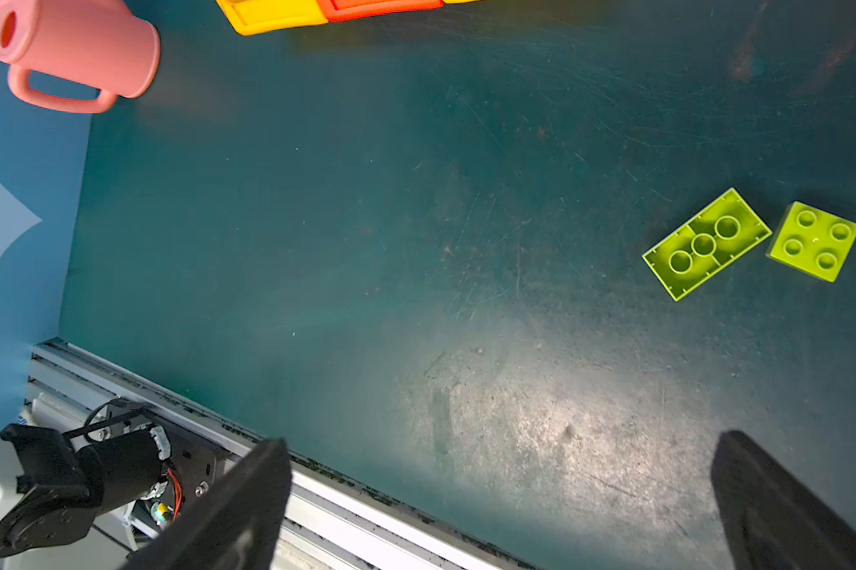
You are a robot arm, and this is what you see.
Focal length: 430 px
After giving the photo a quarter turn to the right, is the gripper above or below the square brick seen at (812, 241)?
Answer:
Above.
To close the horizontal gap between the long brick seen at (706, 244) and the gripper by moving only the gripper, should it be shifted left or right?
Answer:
Right.
